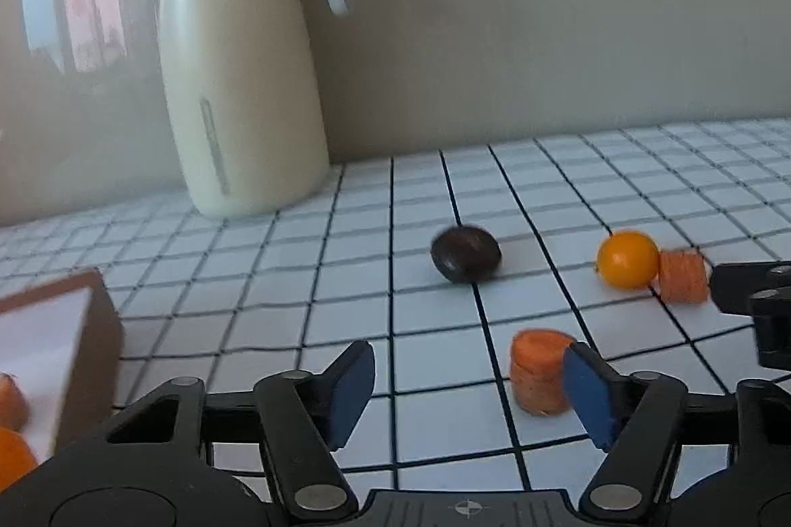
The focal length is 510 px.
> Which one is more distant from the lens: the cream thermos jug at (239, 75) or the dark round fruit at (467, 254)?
the cream thermos jug
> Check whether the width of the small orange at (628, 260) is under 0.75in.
no
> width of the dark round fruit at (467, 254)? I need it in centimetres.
~3.8cm
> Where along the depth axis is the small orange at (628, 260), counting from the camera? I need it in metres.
~0.252m
